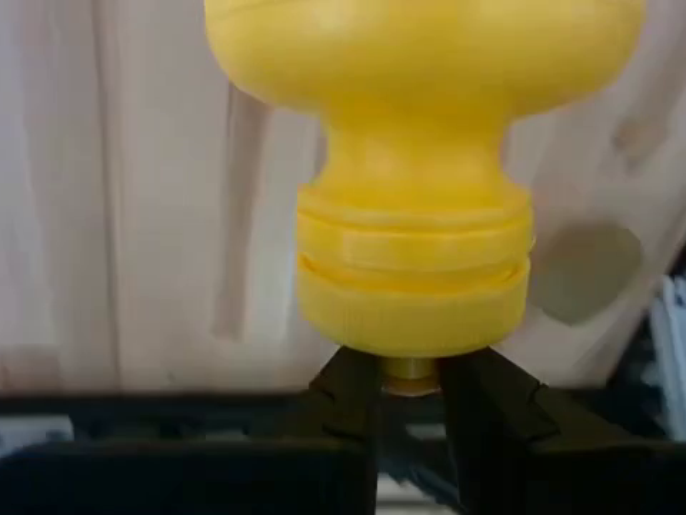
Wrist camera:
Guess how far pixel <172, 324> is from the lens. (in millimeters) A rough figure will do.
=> Depth: 280 millimetres.
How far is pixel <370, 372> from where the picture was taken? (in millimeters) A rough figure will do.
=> It's 79 millimetres away.
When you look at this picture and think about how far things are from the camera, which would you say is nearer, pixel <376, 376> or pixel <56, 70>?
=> Going with pixel <376, 376>.
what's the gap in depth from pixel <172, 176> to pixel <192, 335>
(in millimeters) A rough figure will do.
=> Looks like 47 millimetres.
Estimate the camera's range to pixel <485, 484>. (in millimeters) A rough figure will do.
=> Approximately 72 millimetres.
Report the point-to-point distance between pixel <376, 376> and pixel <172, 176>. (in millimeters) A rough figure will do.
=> I'd say 193 millimetres.
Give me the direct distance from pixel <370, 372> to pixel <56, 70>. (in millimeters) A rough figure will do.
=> Estimated: 209 millimetres.
